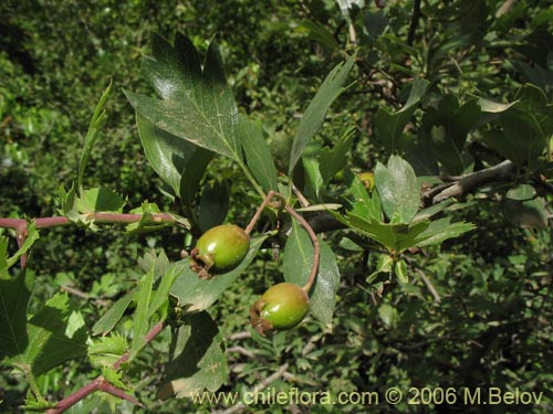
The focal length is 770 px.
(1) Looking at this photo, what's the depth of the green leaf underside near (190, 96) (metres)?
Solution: 0.178 m.
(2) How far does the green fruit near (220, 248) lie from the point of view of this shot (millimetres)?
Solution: 159 mm.
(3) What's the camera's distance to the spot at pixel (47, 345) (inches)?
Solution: 6.8 in.
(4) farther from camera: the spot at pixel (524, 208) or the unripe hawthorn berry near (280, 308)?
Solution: The spot at pixel (524, 208).
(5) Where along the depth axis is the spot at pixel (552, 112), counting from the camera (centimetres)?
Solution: 19.1 cm.
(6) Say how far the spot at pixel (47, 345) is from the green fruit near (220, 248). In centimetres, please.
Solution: 4.7 cm.
